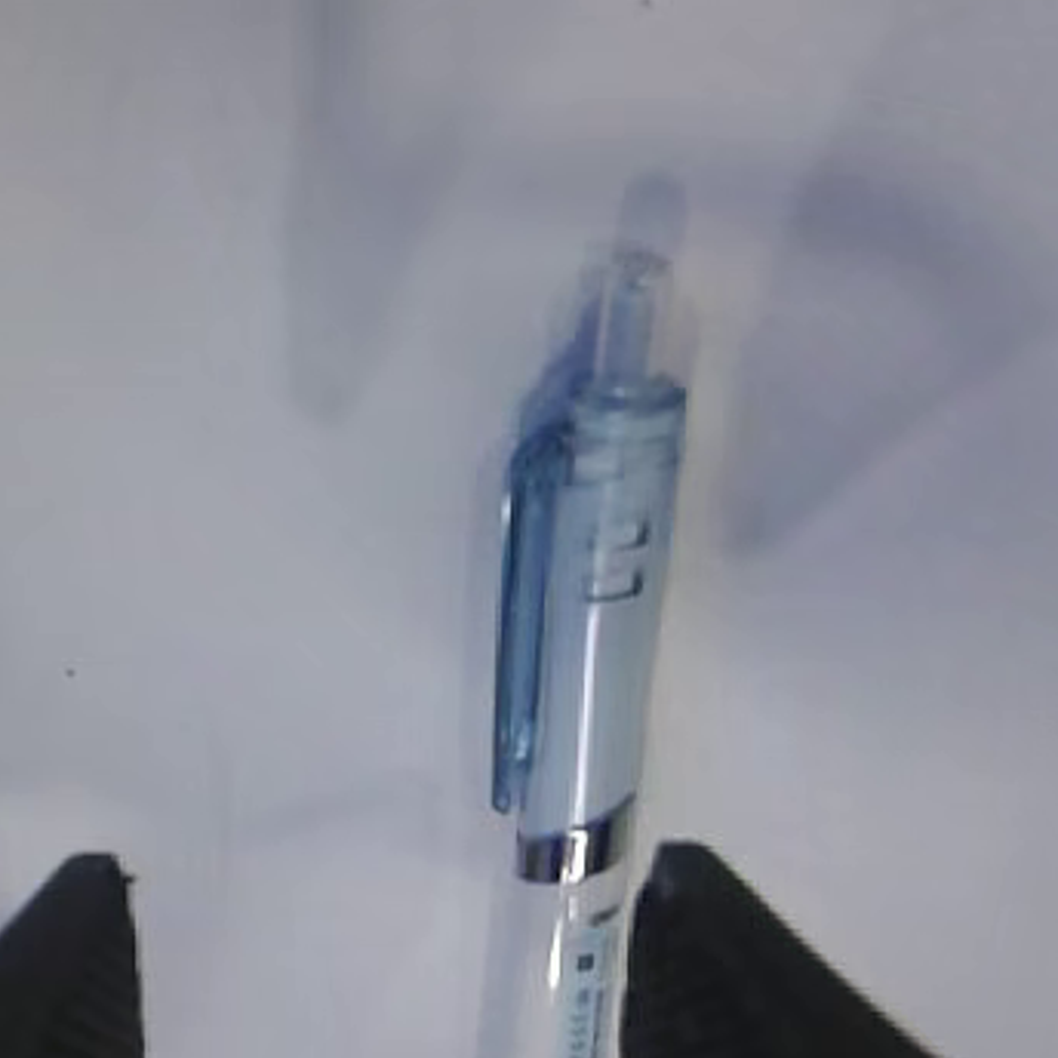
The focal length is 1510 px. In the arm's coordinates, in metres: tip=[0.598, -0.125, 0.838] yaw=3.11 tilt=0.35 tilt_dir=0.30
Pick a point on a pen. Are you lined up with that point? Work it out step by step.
Pen: pixel (595, 472)
Where the gripper would land: (481, 650)
Offset right in the image ≈ 0.010 m
Offset up in the image ≈ 0.022 m
Image right, in the arm's axes = (cos(yaw), sin(yaw)) = (cos(3.11), sin(3.11)) = (-1.000, 0.032)
Image up, in the arm's axes = (-sin(yaw), cos(yaw)) = (-0.032, -1.000)
Move = offset right × image right + offset up × image up = 0.010 × (-1.000, 0.032) + 0.022 × (-0.032, -1.000) = (-0.011, -0.022) m
New position = tip + move = (0.598, -0.125) + (-0.011, -0.022) = (0.587, -0.147) m
Length of the move = √((-0.011)² + (-0.022)²) = 0.025 m
Lined up (within 0.02 m)? 0.025 ≥ 0.02, so no
